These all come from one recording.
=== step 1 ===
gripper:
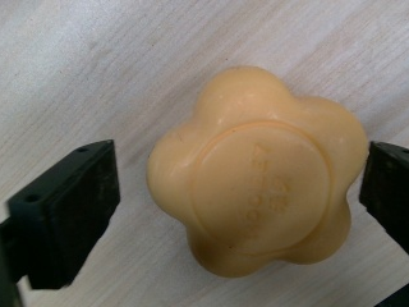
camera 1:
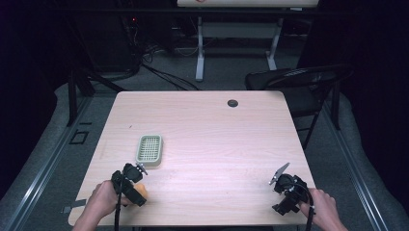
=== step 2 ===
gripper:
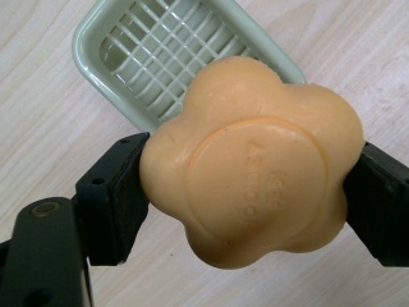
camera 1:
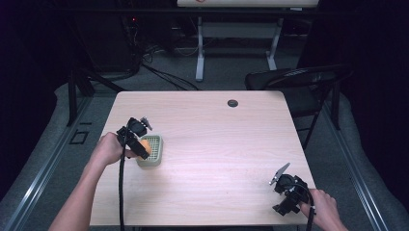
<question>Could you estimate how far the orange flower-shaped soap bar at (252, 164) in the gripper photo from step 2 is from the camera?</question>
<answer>Looking through the camera, the orange flower-shaped soap bar at (252, 164) in the gripper photo from step 2 is about 7.2 cm away.</answer>
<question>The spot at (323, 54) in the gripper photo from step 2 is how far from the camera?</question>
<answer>The distance from the camera to the spot at (323, 54) in the gripper photo from step 2 is 17.2 cm.</answer>
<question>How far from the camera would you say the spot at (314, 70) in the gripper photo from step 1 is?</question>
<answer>The camera is separated from the spot at (314, 70) in the gripper photo from step 1 by 9.9 cm.</answer>
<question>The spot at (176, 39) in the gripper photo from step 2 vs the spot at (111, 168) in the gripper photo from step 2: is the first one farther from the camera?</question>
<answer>Yep.</answer>
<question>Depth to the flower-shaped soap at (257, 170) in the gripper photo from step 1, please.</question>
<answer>The estimated depth of the flower-shaped soap at (257, 170) in the gripper photo from step 1 from the camera is 7.2 cm.</answer>
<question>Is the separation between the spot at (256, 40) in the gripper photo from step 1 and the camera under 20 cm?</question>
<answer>Yep.</answer>
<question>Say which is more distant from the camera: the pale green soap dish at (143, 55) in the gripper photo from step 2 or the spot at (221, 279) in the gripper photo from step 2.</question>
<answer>Of the two, the pale green soap dish at (143, 55) in the gripper photo from step 2 and the spot at (221, 279) in the gripper photo from step 2, the farther is the spot at (221, 279) in the gripper photo from step 2.</answer>
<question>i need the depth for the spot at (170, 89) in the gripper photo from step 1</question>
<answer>From where the picture was taken, the spot at (170, 89) in the gripper photo from step 1 is about 10.5 cm away.</answer>
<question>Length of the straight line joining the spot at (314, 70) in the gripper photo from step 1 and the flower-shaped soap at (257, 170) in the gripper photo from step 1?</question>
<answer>A straight line from the spot at (314, 70) in the gripper photo from step 1 to the flower-shaped soap at (257, 170) in the gripper photo from step 1 would be 5.2 cm long.</answer>
